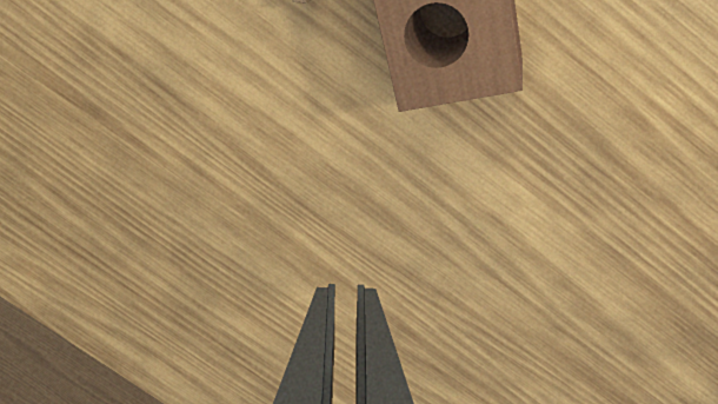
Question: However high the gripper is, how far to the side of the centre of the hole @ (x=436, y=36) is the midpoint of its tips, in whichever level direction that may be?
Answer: 12 millimetres

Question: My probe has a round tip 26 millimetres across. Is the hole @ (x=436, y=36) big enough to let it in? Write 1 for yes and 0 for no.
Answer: 1

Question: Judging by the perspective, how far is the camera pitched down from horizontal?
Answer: 60°

